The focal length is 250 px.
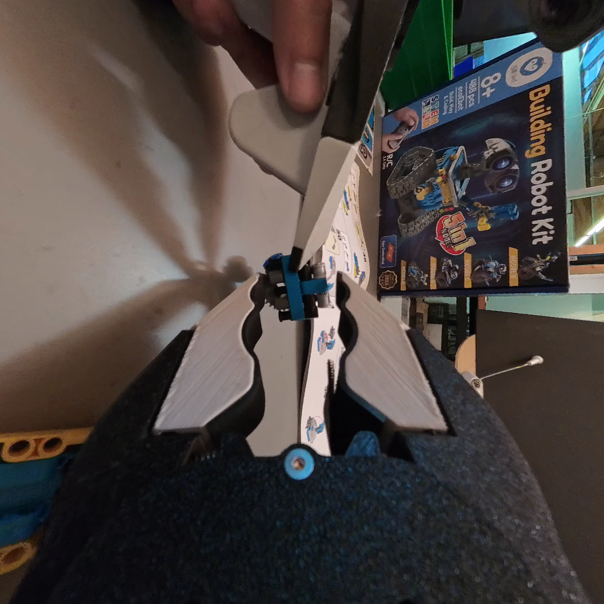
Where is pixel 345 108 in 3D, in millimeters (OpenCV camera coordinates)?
(16, -72, 94)

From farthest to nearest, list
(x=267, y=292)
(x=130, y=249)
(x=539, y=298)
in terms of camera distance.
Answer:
(x=539, y=298) → (x=267, y=292) → (x=130, y=249)

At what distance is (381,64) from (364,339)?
91mm

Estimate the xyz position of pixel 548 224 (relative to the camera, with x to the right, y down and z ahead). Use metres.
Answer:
(0.287, -0.090, 0.296)

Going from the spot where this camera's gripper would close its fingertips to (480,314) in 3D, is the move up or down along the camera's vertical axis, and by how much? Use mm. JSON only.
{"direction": "down", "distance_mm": 32}

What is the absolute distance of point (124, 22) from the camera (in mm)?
117

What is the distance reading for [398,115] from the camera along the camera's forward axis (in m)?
0.430

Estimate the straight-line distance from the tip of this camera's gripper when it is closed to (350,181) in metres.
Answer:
0.229

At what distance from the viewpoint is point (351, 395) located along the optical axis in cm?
7.0

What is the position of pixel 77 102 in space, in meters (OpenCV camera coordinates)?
(-0.092, -0.081, 0.103)

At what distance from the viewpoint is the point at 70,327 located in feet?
0.333

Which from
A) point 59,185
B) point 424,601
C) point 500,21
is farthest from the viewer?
point 500,21

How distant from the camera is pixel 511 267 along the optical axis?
0.314 meters

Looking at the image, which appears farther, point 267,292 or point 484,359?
point 484,359

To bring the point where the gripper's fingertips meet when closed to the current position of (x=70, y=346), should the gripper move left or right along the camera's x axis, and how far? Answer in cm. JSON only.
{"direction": "left", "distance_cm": 9.2}

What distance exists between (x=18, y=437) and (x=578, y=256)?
5.465 feet

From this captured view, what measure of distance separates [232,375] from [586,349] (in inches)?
17.97

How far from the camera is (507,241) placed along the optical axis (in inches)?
12.53

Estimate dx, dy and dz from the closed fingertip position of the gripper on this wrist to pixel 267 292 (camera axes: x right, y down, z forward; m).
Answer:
(-0.020, 0.009, -0.002)

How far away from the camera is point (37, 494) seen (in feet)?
0.282

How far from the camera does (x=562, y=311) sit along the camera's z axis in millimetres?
2809

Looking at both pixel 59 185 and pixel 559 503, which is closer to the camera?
pixel 59 185

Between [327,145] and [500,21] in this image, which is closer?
[327,145]

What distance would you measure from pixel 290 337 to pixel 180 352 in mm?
145

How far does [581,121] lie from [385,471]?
4.886 metres

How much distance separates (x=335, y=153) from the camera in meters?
0.101

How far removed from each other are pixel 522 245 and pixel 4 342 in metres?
0.440
